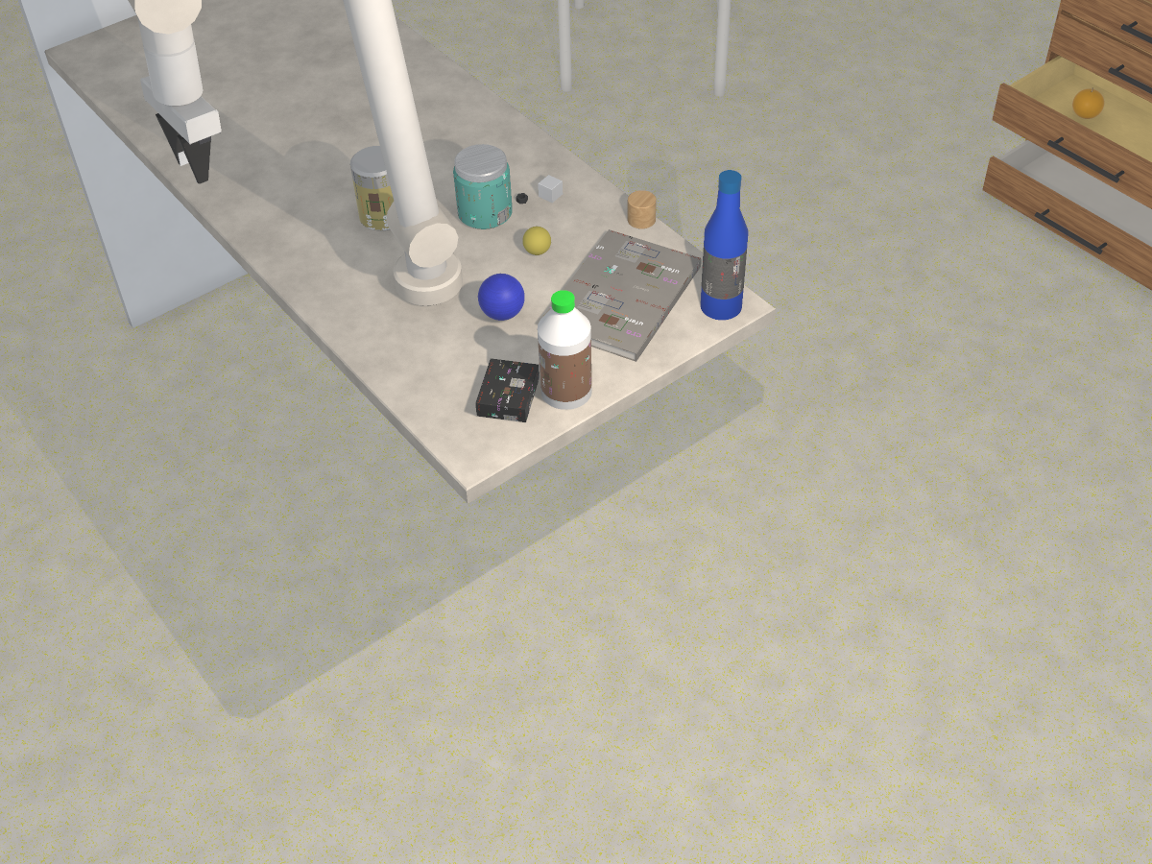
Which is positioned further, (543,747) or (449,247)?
(543,747)

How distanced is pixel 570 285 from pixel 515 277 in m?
0.09

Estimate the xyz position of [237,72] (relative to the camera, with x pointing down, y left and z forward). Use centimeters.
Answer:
(-62.2, 58.6, 251.4)

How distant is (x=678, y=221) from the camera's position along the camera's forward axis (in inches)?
128.47

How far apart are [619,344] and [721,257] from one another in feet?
0.60

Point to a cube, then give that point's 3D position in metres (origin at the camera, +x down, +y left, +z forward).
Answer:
[550,188], at (-0.375, 0.039, 2.236)

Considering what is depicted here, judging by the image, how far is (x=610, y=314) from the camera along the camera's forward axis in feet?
6.75

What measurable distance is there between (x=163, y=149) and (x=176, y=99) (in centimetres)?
70.0

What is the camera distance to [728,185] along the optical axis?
1911mm

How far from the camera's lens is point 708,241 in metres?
1.98

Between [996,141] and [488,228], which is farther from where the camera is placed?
[996,141]

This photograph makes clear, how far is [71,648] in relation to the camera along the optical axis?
8.280ft

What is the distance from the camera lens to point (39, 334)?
3.06 metres

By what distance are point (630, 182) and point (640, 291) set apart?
132.4cm

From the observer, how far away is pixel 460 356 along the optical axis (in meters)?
2.03

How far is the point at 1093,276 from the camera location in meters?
3.11

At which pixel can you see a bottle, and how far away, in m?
(725, 252), 1.976 m

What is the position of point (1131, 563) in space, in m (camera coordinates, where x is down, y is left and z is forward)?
(0.234, -0.993, 2.597)
